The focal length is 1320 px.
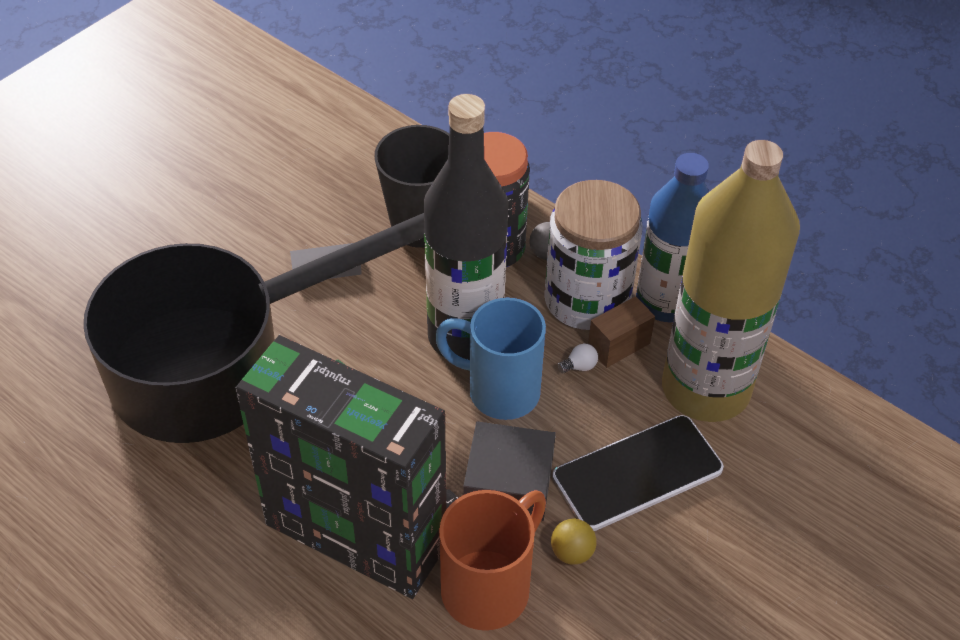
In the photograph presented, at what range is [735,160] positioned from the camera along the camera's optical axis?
7.817ft

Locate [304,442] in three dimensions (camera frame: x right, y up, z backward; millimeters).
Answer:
(-137, -96, -1030)

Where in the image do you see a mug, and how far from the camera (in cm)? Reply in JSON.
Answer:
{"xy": [488, 545], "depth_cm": 115.8}

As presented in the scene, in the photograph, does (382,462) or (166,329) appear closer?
(382,462)

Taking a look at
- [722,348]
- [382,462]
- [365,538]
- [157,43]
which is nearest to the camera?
[382,462]

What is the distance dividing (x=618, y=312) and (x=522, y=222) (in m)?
0.140

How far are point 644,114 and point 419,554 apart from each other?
151.6cm

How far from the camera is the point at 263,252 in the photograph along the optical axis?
1392 millimetres

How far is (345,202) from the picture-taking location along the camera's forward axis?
4.723ft

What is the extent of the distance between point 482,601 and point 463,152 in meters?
0.374

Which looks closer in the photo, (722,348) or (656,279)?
(722,348)

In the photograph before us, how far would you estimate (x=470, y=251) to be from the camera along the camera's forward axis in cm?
117.7

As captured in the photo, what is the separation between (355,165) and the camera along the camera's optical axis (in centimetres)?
147.6

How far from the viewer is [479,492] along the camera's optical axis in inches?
42.96

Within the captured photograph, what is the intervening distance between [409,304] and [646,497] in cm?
32.3

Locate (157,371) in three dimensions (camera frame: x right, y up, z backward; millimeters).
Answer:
(-315, -50, -1286)

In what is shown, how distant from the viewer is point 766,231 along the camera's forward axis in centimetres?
107.3

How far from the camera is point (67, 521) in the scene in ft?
3.885
